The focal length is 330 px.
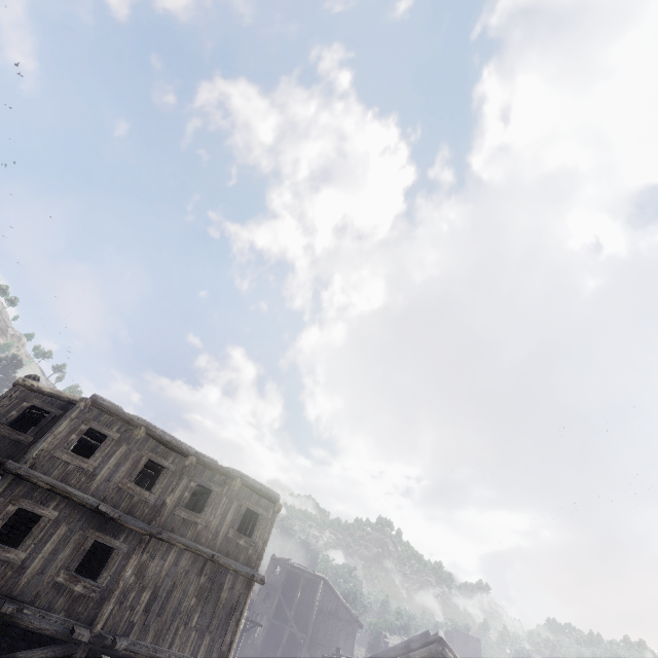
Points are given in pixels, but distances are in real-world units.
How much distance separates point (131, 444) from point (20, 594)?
15.0 feet

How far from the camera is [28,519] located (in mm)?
14656

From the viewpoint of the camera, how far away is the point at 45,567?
973 cm

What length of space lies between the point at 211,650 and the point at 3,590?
664 cm

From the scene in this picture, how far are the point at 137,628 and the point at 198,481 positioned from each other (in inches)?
174

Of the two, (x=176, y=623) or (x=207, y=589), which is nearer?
(x=176, y=623)

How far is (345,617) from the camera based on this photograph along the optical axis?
39062mm

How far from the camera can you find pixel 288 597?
40.3 metres

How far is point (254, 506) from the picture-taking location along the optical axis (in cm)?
1397

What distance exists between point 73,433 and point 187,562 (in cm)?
612

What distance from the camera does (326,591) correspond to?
4075 cm

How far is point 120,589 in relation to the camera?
34.4ft

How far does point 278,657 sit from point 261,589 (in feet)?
20.7

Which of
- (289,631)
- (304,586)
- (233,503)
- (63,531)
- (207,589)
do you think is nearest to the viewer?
(63,531)

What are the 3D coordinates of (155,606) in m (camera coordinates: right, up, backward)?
(-5.67, -9.07, -10.77)

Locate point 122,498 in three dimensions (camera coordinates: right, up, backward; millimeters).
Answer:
(-7225, -5928, -11531)

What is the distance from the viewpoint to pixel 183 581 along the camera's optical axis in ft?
37.9

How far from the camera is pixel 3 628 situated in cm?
1015

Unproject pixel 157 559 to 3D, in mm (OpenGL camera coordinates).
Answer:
(-5902, -7958, -11344)

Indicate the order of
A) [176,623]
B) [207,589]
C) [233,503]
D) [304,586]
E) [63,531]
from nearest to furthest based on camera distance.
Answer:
[63,531] → [176,623] → [207,589] → [233,503] → [304,586]

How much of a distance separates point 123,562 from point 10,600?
2687 mm

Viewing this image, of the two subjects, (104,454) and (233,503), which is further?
(233,503)
